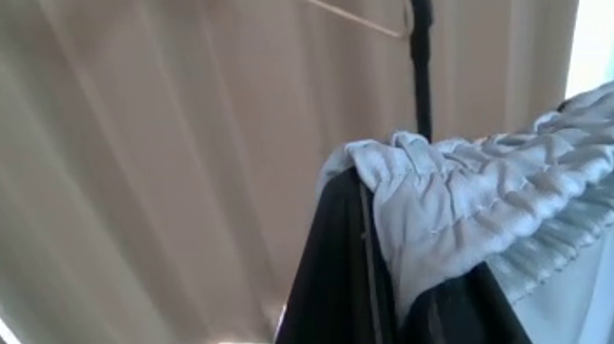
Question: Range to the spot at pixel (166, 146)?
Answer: 942 mm

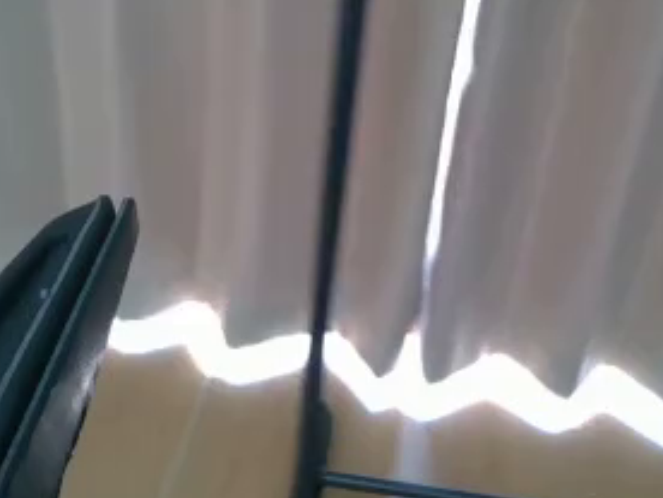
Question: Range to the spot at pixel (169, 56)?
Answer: 969 mm

